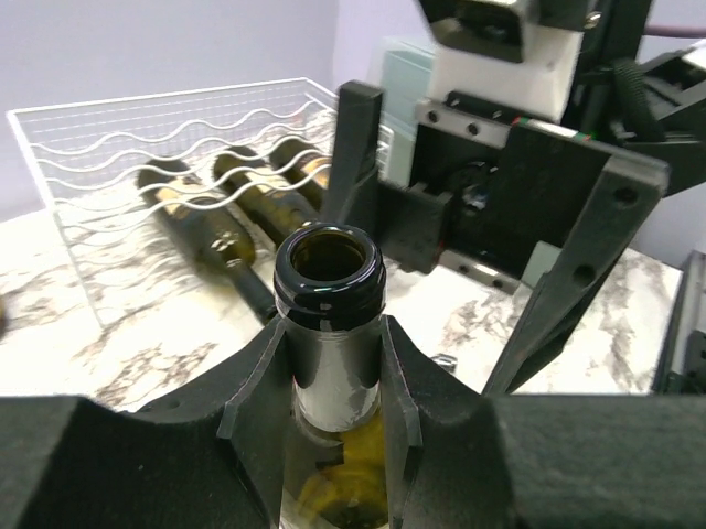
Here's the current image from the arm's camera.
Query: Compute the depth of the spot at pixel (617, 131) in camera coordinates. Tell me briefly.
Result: About 232 mm.
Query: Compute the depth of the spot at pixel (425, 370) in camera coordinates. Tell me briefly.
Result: About 94 mm.
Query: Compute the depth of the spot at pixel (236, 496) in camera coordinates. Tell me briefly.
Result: About 70 mm.
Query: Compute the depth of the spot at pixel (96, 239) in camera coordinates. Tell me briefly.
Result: About 536 mm.
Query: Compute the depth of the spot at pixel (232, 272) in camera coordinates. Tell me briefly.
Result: About 445 mm.
